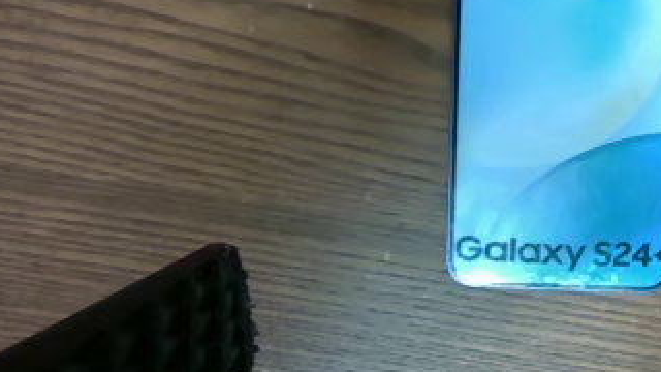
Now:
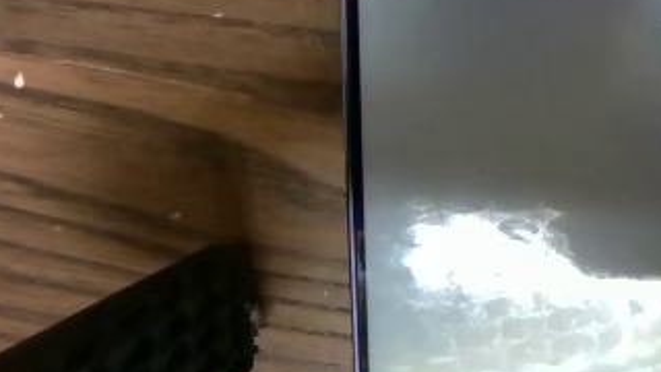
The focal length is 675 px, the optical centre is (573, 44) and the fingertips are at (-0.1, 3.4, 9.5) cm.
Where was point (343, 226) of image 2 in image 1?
[444, 71]
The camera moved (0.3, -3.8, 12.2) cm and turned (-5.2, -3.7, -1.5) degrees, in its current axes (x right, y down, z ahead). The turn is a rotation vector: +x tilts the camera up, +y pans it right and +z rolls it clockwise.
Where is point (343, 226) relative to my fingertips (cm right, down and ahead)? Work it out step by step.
In image 1: (444, 71)
Lens distortion: small
Corrected for the turn = (444, 71) rotated by (5.2, 3.7, 1.5) degrees = (489, 7)
Parallax in y = 7 − 226 = -219 px
Pixels from centre = 7 − 44 = -37 px
Depth = (focal length × move down − pixels from centre × move ahead) / parallax = (675 × (-3.8) − (-37) × 12.2) / (-219) = (-2565 − (-451.4)) / (-219) = -2113.6 / (-219) = 9.7 cm
Right of the camera = (x − centre x) × depth / focal length = (343 − 573) × 9.7 / 675 = -3.3 cm
Down from the camera = (y − centre y) × depth / focal length = (226 − 44) × 9.7 / 675 = 2.6 cm
From the fingertips = (right, down, depth) − fingertips = (-3.3, 2.6, 9.7) − (-0.1, 3.4, 9.5) = (-3.2, -0.8, 0.2) cm
Between the fingers? maybe
